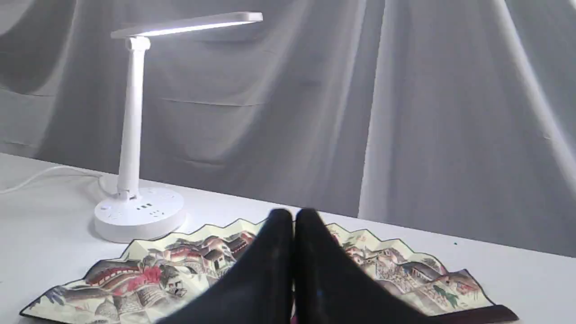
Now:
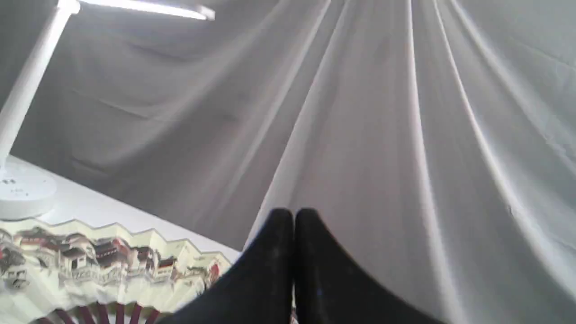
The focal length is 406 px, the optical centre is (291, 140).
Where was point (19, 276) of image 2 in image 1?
[177, 286]
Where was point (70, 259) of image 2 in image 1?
[212, 261]
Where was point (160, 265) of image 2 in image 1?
hidden
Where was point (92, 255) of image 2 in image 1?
[228, 253]
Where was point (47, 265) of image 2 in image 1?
[195, 271]
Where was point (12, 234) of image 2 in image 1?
[162, 250]
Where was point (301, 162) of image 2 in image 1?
[393, 106]
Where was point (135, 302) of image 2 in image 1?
hidden
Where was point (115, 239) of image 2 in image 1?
[242, 234]
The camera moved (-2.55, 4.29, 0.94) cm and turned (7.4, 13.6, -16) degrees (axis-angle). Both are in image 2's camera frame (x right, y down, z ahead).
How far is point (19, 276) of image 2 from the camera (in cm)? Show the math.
Same point in image 1: (177, 286)
Lens distortion: small
With the camera's turn undone = (177, 286) rotated by (-7.4, -13.6, 16) degrees = (2, 310)
Disparity in y = 310 − 276 = 34 px
Pixels from centre = 310 − 140 = 170 px
Depth = (focal length × move down − pixels from centre × move ahead) ÷ disparity = (406 × 4.29 − 170 × 0.94) ÷ 34 = (1741.74 − 159.8) ÷ 34 = 1581.94 ÷ 34 = 46.5 cm
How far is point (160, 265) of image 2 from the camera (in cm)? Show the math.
Same point in image 1: hidden, so can't triangulate
Estimated depth ≈ 57.1 cm
